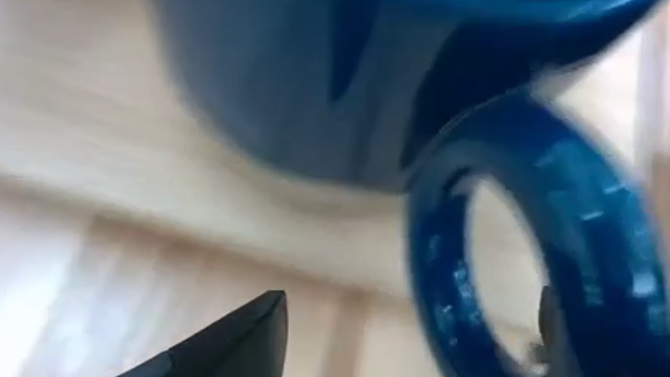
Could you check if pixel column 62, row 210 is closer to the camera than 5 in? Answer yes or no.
no
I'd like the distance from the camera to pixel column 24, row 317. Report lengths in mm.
It's about 155 mm away.
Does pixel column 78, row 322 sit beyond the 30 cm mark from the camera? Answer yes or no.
no
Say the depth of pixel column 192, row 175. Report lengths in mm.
The depth is 136 mm.
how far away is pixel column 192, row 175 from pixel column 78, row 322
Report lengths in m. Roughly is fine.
Close to 0.07 m.
